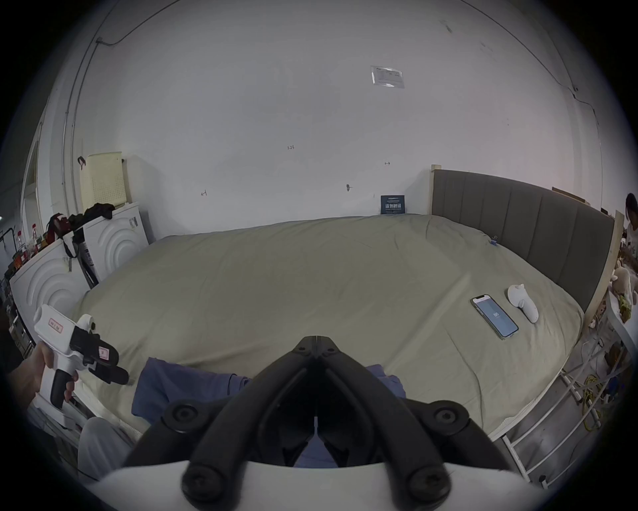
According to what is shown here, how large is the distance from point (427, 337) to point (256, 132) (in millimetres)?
1284

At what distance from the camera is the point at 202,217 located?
3.847ft

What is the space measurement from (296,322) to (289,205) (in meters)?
0.932

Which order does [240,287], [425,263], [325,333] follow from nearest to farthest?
[325,333], [240,287], [425,263]

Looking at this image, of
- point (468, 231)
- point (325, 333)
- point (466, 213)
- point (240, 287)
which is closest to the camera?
point (325, 333)

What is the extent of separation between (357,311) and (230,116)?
130.2 cm

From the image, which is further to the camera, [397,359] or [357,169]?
[357,169]

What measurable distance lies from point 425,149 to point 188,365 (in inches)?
61.47

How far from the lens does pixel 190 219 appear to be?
1.171 m

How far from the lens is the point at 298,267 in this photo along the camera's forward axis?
0.590m

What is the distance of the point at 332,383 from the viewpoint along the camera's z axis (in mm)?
70

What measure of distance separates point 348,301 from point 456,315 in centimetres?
25.9

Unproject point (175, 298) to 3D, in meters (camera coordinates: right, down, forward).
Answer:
(-0.434, 0.130, 0.457)

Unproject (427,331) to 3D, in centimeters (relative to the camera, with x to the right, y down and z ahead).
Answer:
(21.5, 15.0, 31.8)

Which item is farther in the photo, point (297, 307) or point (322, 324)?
point (297, 307)

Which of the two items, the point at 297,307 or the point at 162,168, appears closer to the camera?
the point at 297,307

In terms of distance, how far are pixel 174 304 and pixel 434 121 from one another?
1.710 m

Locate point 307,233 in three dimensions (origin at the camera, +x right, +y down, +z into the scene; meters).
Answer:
(-0.055, -0.107, 0.890)

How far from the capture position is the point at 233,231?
3.532 ft

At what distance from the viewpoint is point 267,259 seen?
2.161 ft

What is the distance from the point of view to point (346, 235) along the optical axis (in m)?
0.819

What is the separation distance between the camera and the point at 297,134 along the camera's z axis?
39.11 inches

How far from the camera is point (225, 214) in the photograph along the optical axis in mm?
1175
